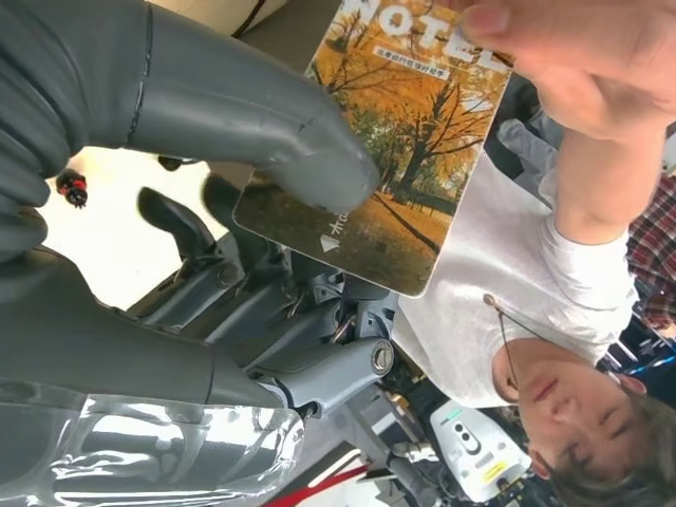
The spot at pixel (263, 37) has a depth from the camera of thirty-eight centimetres.
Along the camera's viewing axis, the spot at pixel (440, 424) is one hundred seventy-seven centimetres out.
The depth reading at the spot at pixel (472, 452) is one hundred seventy centimetres.
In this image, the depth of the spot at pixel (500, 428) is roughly one hundred seventy-three centimetres.
